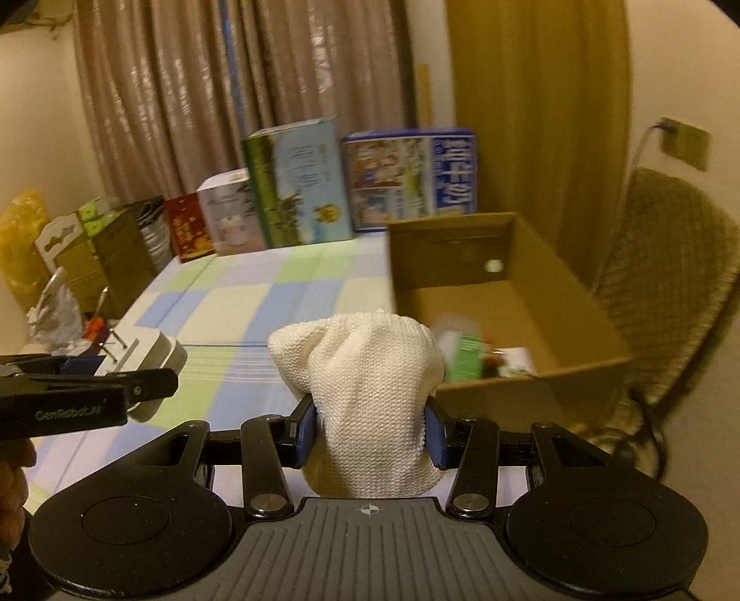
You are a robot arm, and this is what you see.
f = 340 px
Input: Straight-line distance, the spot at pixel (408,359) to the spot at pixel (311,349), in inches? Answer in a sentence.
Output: The Euclidean distance from the spot at pixel (408,359) to the spot at pixel (311,349) measures 1.5in.
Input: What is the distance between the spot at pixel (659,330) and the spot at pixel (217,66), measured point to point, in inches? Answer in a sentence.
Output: The estimated distance from the spot at pixel (217,66) to the spot at pixel (659,330) is 74.7in.
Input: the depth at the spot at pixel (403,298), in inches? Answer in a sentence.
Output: Seen from the camera, the spot at pixel (403,298) lies at a depth of 22.2in.
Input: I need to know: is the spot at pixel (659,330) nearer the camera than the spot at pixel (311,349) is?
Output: No
